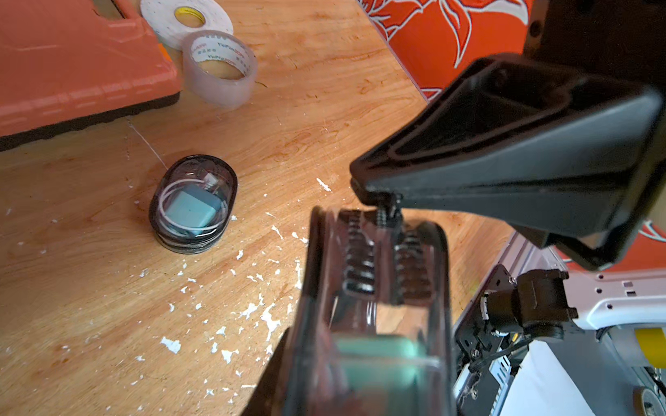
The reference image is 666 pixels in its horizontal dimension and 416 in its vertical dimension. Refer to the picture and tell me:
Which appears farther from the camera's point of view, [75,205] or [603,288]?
[603,288]

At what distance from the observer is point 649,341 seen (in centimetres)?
56.7

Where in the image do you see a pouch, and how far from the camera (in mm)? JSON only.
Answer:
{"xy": [192, 206], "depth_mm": 318}

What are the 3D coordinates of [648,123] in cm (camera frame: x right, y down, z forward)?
(8.3, -2.1, 6.2)

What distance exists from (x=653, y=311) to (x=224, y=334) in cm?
49.7

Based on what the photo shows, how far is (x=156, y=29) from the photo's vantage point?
0.40 meters

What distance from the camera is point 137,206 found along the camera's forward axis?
12.89 inches

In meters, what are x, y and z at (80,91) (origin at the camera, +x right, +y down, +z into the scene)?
(-0.250, -0.110, 0.293)

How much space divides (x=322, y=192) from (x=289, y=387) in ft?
1.21

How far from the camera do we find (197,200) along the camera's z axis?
12.69 inches

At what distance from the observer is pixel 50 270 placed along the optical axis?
0.933ft

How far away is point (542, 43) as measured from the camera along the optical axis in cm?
9.2

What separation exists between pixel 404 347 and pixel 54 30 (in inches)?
17.07

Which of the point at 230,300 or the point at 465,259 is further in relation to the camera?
the point at 465,259

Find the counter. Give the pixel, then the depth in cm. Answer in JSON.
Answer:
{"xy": [70, 290], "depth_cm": 28.5}

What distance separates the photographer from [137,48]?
0.33 m

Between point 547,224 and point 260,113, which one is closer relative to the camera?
point 547,224

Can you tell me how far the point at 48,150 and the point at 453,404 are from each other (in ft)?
1.38

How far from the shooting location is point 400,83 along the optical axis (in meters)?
0.62
